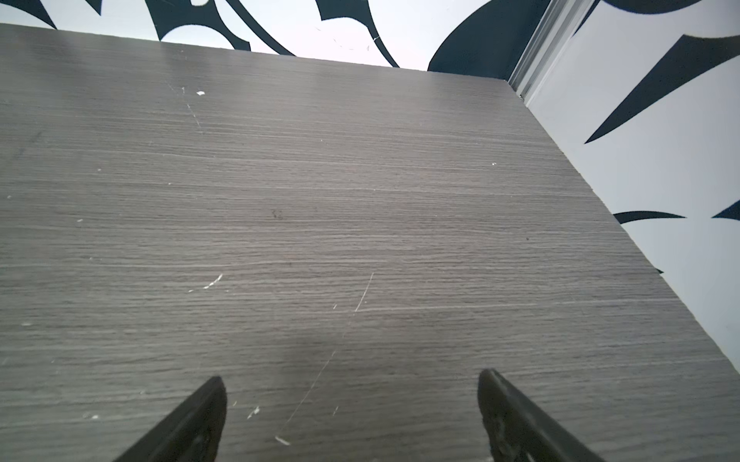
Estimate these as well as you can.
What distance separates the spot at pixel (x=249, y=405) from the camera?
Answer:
The spot at pixel (x=249, y=405) sits about 12.5 cm away.
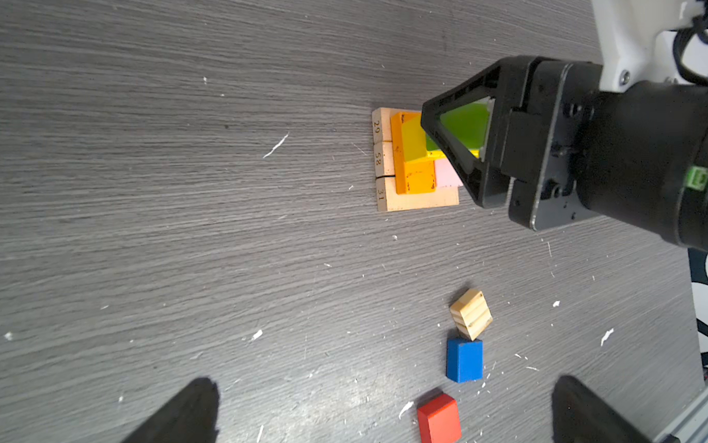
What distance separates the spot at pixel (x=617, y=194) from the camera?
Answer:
The spot at pixel (x=617, y=194) sits about 13.5 cm away.
